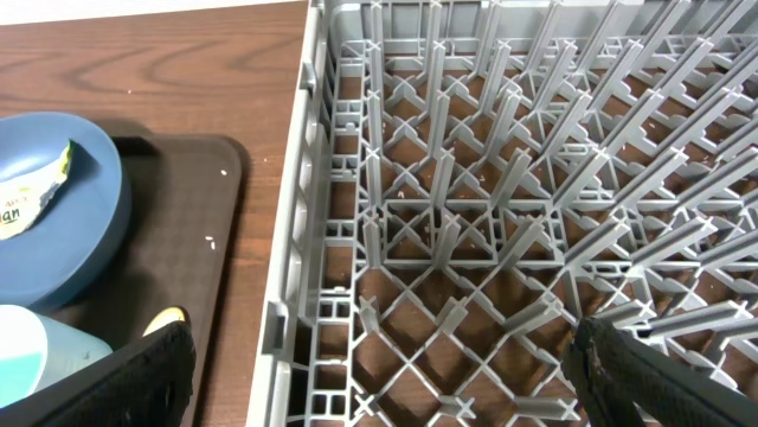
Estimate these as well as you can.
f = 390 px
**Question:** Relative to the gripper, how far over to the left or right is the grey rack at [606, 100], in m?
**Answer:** From here, 0.218m to the right.

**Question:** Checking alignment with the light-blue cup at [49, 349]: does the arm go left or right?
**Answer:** Looks like left.

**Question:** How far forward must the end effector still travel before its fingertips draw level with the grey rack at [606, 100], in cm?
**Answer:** Close to 30.4cm.

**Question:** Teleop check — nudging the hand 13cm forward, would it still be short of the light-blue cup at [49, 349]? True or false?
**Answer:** False.

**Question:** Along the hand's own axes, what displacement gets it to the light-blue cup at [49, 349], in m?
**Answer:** You'd move 0.197m to the left, 0.099m down and 0.101m forward.

